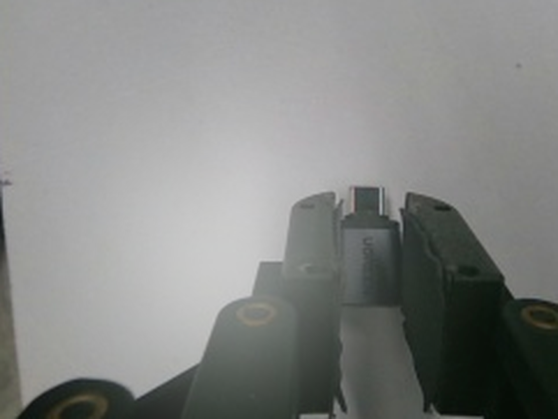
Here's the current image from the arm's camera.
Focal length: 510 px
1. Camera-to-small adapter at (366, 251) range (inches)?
3.5 inches.
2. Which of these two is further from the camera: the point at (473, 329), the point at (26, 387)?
The point at (26, 387).
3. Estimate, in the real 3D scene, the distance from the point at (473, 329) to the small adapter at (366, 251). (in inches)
1.0 inches.
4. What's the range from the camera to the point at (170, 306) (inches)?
4.6 inches.
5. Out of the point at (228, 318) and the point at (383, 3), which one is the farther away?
The point at (383, 3).
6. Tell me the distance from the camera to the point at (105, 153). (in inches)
5.1 inches.
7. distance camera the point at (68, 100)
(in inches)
5.3 inches.
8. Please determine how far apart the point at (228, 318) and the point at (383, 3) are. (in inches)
3.9 inches.
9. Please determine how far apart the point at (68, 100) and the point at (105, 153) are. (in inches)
0.7 inches.
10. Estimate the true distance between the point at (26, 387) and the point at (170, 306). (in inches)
1.4 inches.
